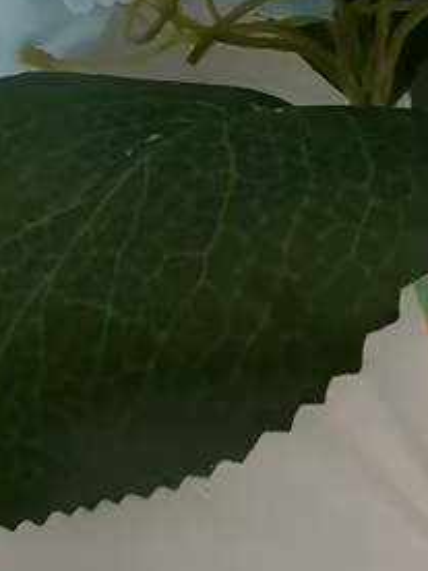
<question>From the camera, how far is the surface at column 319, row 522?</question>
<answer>~9 inches</answer>
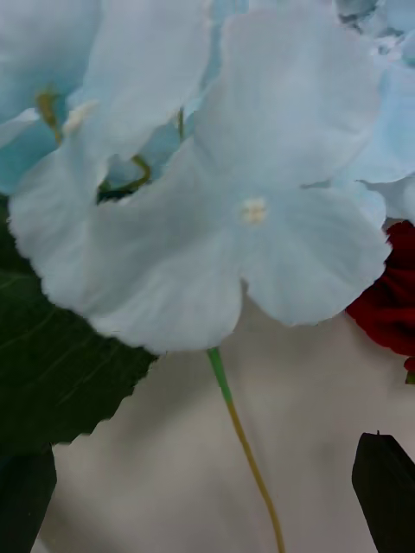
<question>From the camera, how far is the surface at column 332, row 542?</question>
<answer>~7 inches</answer>
